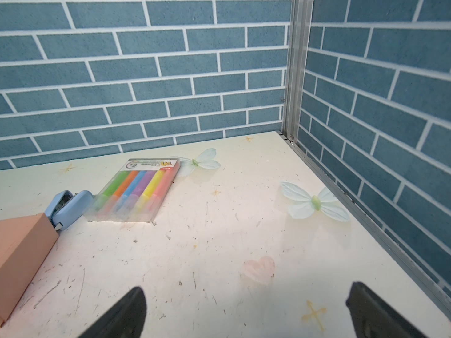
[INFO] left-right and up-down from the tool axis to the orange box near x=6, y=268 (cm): 24 to the left / 8 down
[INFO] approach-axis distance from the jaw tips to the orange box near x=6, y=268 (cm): 9
